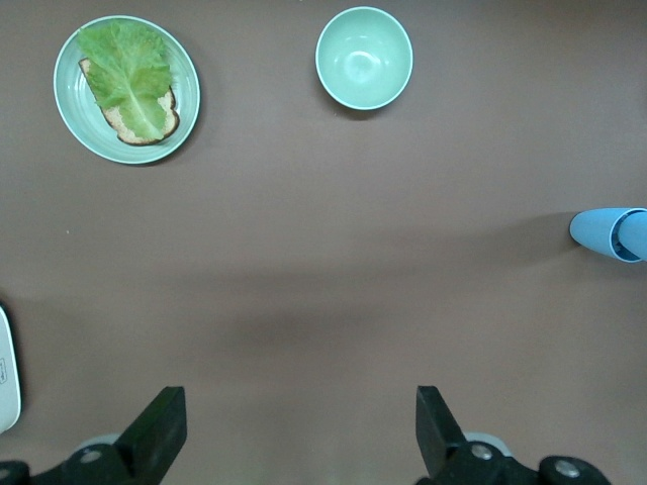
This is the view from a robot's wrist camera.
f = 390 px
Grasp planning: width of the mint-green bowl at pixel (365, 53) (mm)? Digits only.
135

